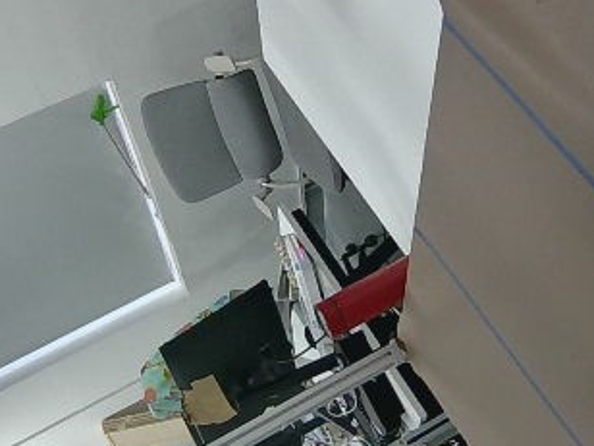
Pixel [367, 60] nearer to the lens than pixel [533, 360]?
nope
Pixel [226, 167] nearer to the lens than pixel [481, 211]?
nope
Pixel [348, 143] nearer to the lens than pixel [510, 190]?
nope
Distance between pixel [510, 190] and pixel [348, 143] please
Approximately 739 mm.
distance camera pixel [589, 346]
About 914 mm from the camera.
Using depth, how far is pixel [533, 360] from pixel [226, 167]?
roughly 2324 mm
